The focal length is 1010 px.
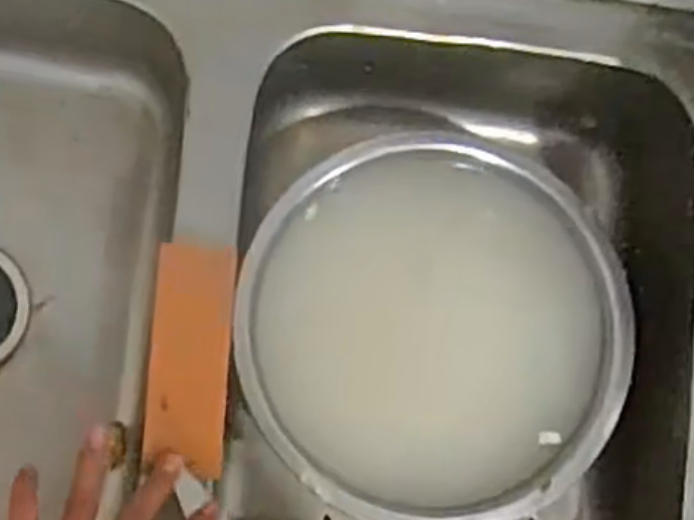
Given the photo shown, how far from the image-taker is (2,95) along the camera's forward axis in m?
0.782

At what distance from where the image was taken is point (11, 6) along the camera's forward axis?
2.541ft

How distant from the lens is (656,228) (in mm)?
751

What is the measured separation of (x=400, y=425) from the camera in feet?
2.421

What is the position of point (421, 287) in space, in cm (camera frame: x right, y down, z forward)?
(5.1, 2.1, 74.1)

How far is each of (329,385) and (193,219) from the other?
15.8cm

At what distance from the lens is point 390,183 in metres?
0.729

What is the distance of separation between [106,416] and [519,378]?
309 mm

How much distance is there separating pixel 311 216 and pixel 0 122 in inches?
10.49

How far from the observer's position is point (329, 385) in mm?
730

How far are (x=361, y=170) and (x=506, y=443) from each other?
222 mm

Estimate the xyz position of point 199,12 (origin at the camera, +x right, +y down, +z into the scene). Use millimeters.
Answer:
(-104, -170, 701)

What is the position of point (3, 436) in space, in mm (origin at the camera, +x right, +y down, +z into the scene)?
(-263, 134, 742)

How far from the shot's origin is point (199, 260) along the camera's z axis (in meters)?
0.650

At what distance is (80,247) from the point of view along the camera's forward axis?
77.9 centimetres

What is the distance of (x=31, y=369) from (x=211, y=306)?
0.196 metres

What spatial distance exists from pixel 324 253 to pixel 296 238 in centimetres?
2.4

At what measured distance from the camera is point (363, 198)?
0.728m
